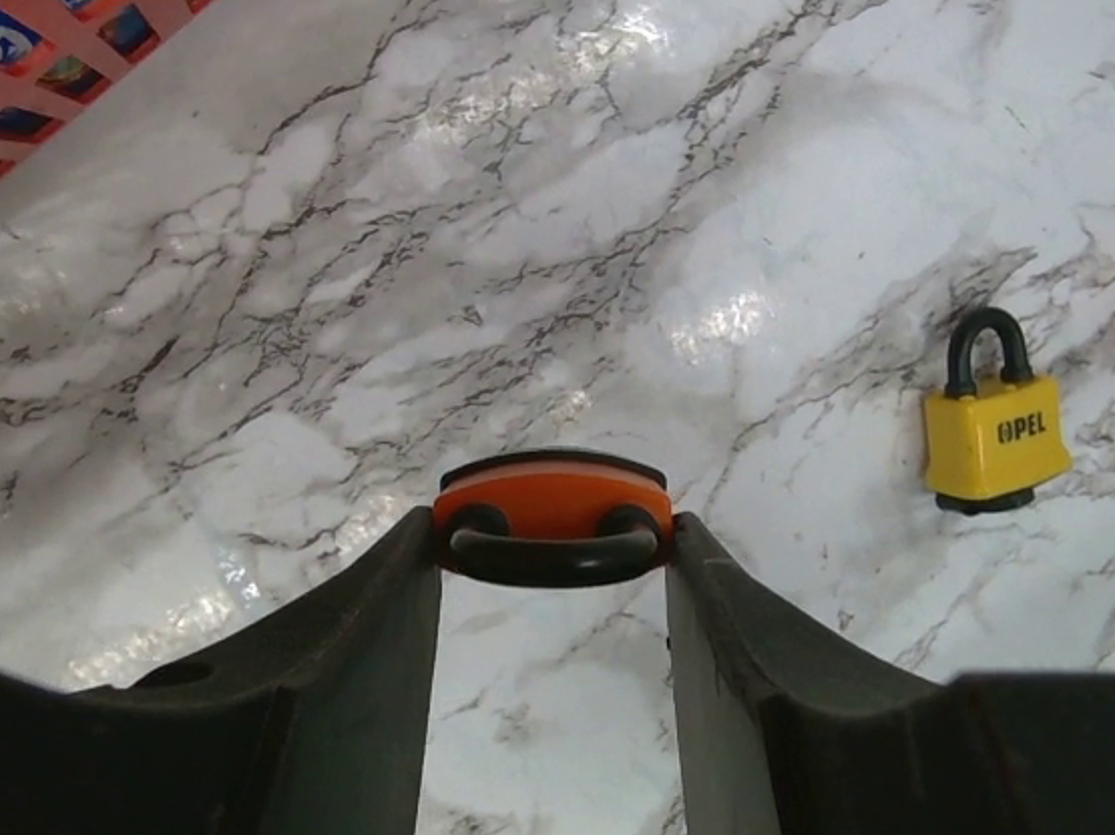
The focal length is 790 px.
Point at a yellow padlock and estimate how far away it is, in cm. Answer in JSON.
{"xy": [995, 444], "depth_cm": 26.6}
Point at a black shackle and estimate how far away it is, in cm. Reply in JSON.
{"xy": [987, 318], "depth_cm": 27.2}
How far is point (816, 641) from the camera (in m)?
0.081
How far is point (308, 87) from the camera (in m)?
0.208
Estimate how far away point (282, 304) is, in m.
0.219
